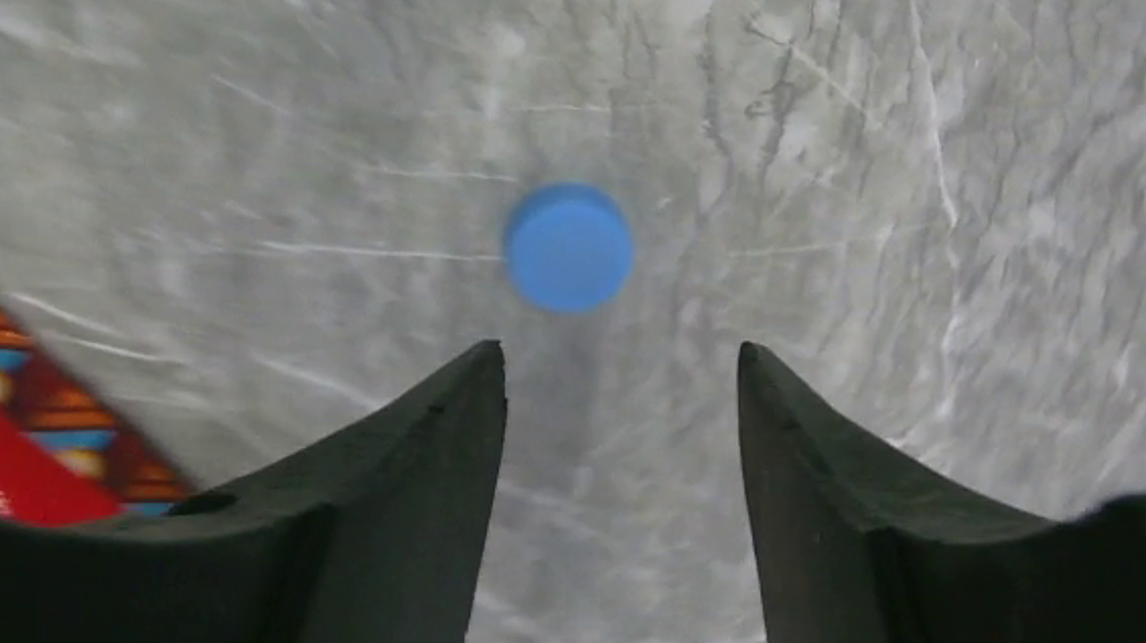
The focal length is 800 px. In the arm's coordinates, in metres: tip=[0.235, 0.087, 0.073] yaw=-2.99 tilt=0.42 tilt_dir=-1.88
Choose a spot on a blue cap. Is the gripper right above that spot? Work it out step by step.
Blue cap: pixel (570, 248)
Where the gripper would land: (580, 226)
Gap right in the image ≈ -0.003 m
Gap up in the image ≈ -0.006 m
Image right, in the arm's axes = (cos(yaw), sin(yaw)) = (cos(-2.99), sin(-2.99)) = (-0.989, -0.151)
Image up, in the arm's axes = (-sin(yaw), cos(yaw)) = (0.151, -0.989)
Move = gap right * image right + gap up * image up = -0.003 * (-0.989, -0.151) + (-0.006) * (0.151, -0.989) = (0.002, 0.006) m
New position = tip + move = (0.235, 0.087) + (0.002, 0.006) = (0.237, 0.093) m
Length of the move = sqrt(0.002^2 + 0.006^2) = 0.006 m
Lined up (within 0.02 m)? 0.006 < 0.02, so yes
